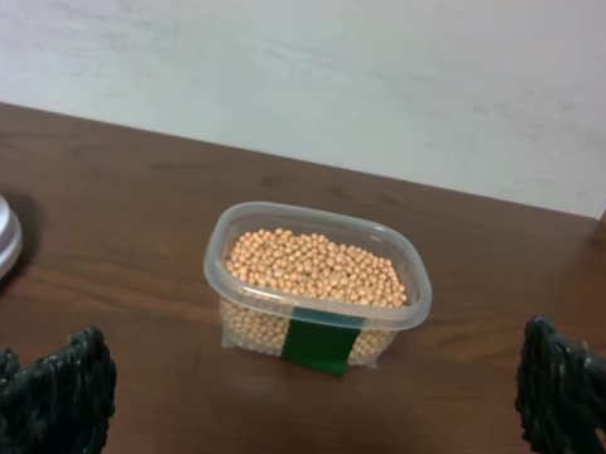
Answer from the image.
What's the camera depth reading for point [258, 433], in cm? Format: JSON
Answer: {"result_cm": 25.0}
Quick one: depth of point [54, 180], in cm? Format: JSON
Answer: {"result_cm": 44.4}
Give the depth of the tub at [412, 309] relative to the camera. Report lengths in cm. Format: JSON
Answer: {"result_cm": 26.4}
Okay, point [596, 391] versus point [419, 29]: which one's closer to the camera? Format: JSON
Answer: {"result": "point [596, 391]"}
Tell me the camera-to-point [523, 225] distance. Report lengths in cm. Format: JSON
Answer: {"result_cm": 57.8}
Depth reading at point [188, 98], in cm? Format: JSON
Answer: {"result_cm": 56.7}
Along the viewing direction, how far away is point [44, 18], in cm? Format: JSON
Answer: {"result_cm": 51.2}
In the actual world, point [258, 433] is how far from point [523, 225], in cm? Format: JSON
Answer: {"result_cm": 49.0}
